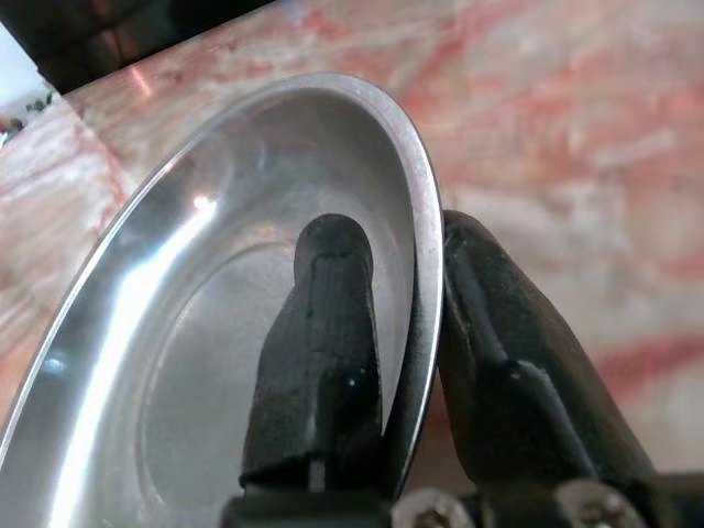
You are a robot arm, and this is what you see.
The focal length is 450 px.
Prompt: Depth of the spot at pixel (193, 383) from the viewer?
Response: Roughly 163mm.

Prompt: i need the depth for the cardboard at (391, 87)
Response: Not in the image.

Prompt: How far off is the spot at pixel (622, 102) from whoever took this picture?
Response: Roughly 211mm.

Prompt: Does the spot at pixel (77, 510) or the plate at (166, 331) sit farther from the camera?
Response: The plate at (166, 331).

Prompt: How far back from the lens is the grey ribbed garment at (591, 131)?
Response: No grey ribbed garment in this image.

